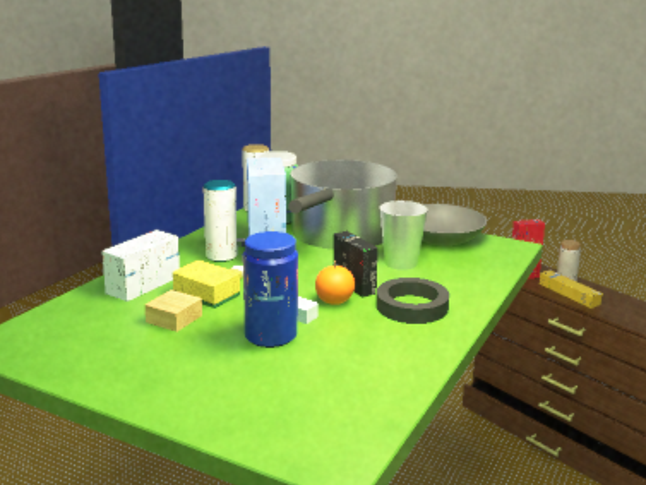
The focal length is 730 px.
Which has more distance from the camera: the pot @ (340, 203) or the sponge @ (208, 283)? pot
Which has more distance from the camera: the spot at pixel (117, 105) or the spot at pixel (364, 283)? spot at pixel (117, 105)
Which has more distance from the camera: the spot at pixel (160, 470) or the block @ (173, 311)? spot at pixel (160, 470)
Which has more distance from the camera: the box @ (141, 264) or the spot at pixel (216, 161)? spot at pixel (216, 161)
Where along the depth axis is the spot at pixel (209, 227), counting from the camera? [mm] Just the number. 1239
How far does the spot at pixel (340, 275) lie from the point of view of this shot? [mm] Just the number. 1090
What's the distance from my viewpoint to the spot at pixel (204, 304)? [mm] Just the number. 1110
